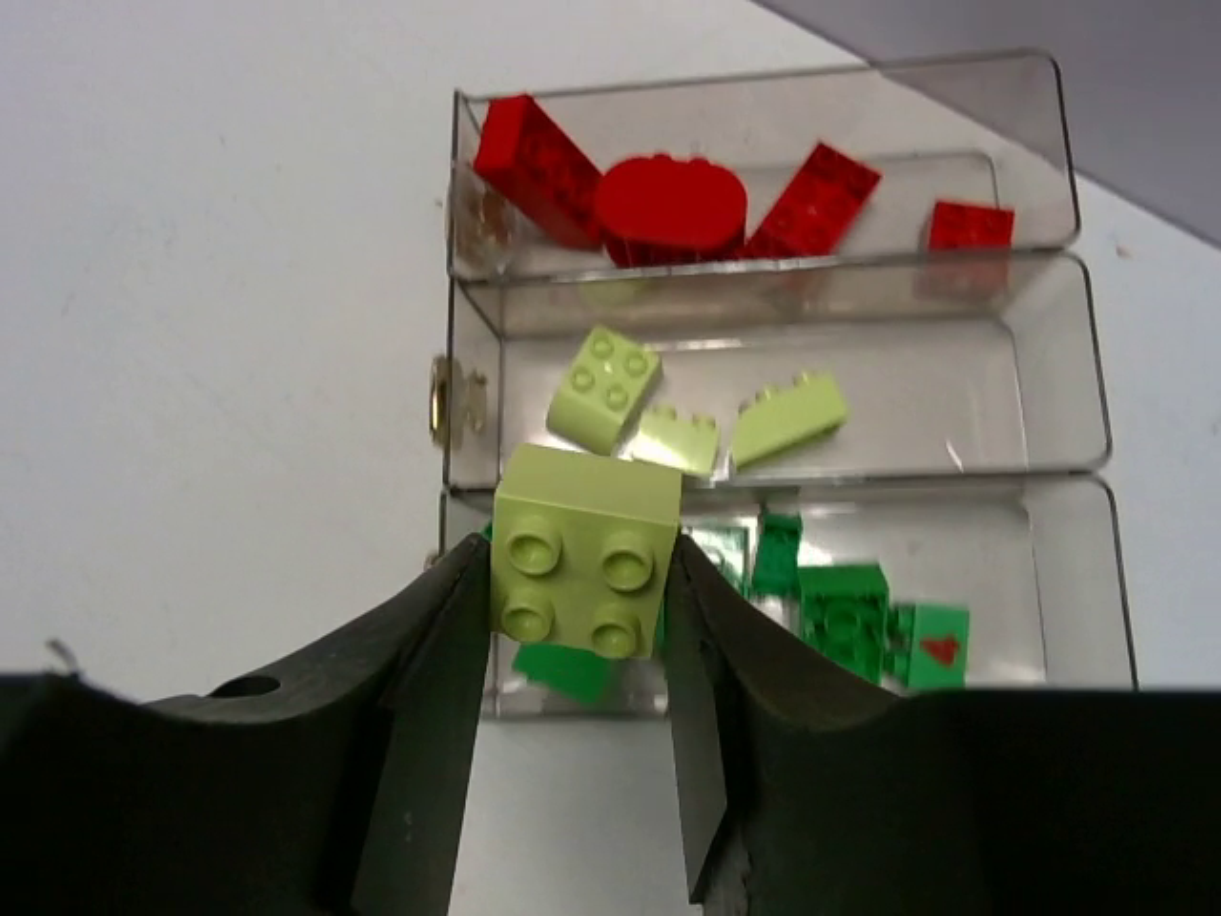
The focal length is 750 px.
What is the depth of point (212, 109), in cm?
38.3
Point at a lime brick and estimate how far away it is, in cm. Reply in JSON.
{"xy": [586, 523], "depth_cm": 12.6}
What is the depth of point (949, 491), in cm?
30.6
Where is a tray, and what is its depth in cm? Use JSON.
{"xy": [956, 128], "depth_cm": 33.0}
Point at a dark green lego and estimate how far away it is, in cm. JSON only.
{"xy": [930, 634], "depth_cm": 26.6}
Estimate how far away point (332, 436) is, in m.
0.342
